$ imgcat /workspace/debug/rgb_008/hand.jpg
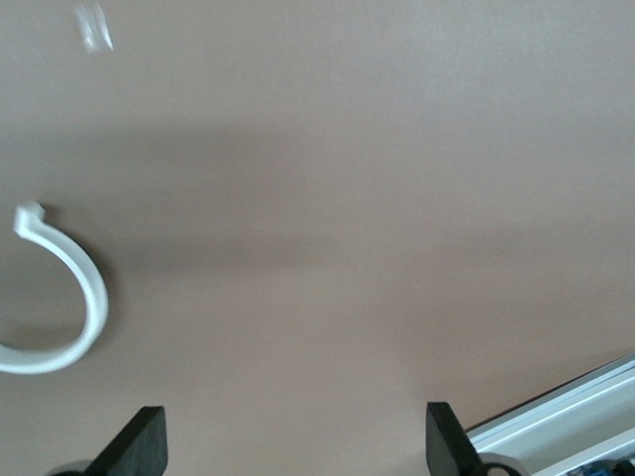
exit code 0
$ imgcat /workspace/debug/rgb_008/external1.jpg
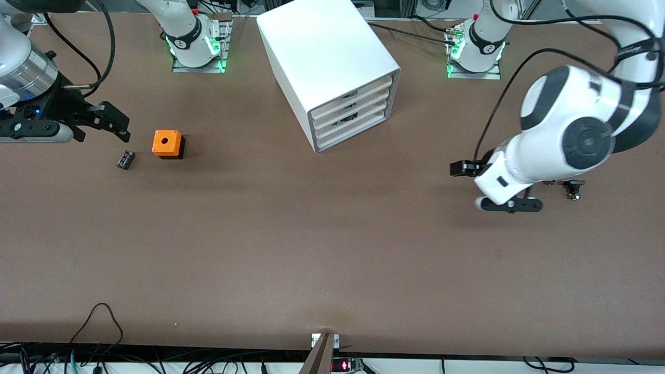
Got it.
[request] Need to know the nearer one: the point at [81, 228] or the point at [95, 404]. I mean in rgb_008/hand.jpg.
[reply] point at [81, 228]
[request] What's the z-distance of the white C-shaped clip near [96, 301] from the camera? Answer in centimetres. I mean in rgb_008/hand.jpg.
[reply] 43.2
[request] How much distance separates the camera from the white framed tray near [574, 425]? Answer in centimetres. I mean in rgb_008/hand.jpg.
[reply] 49.1
